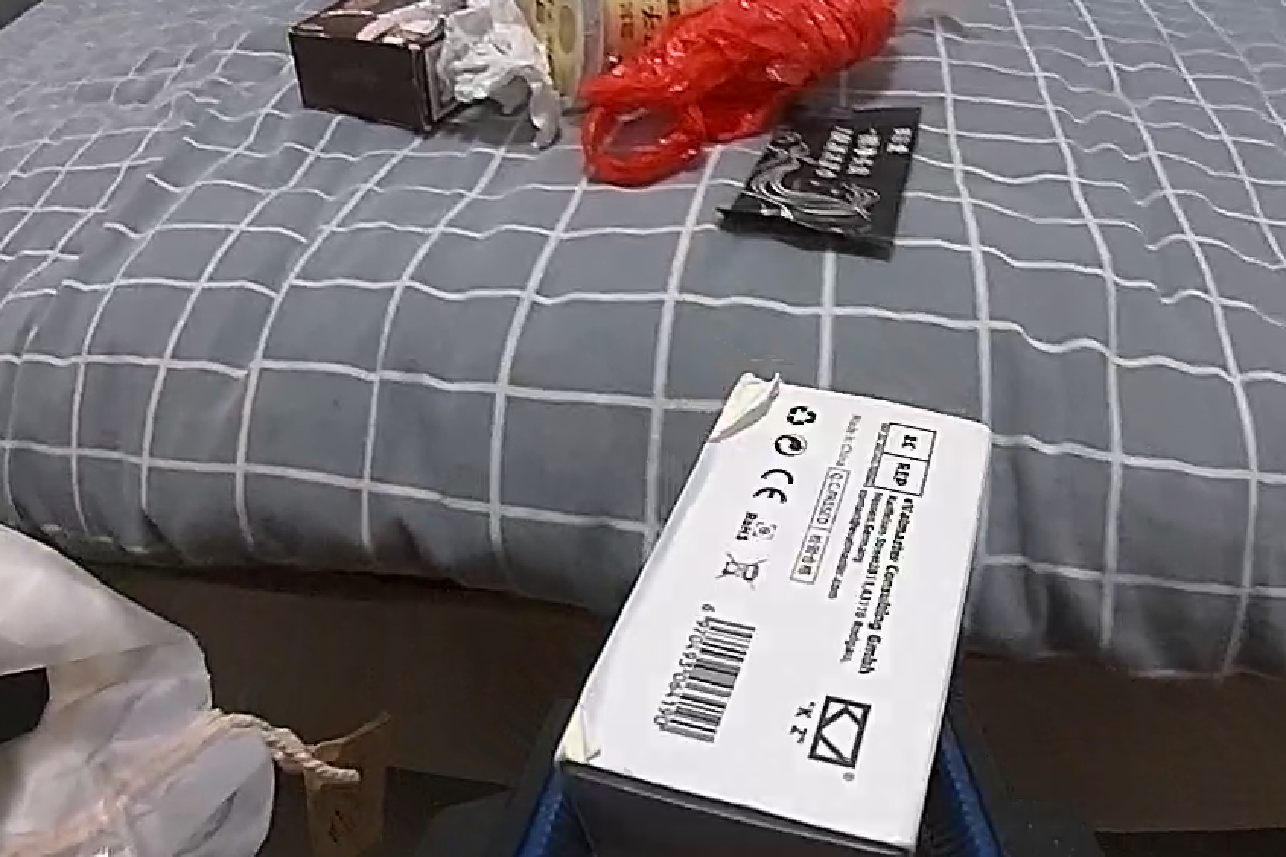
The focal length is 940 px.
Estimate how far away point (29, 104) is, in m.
0.485
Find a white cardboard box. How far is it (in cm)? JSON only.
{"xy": [749, 740], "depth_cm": 10.0}
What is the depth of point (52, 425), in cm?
29.6
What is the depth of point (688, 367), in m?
0.281
